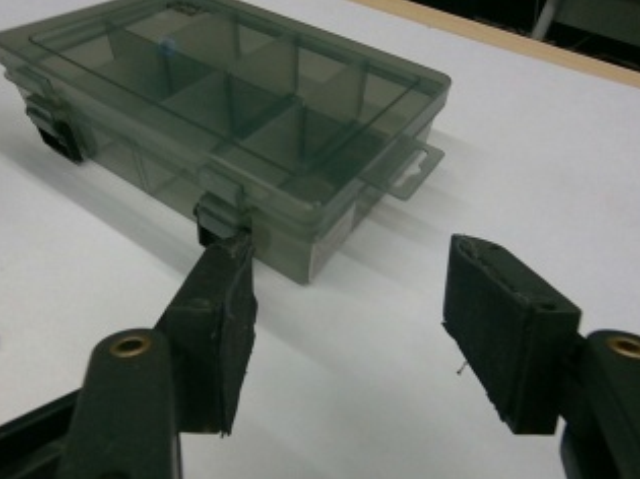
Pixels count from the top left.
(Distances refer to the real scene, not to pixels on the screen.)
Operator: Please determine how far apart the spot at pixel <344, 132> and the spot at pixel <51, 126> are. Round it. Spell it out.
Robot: Fourteen centimetres
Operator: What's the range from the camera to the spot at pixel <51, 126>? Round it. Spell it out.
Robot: Twenty-one centimetres
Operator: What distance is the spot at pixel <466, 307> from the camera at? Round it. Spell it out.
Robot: Nine centimetres
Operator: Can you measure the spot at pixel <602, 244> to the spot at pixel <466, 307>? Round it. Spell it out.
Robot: Seventeen centimetres
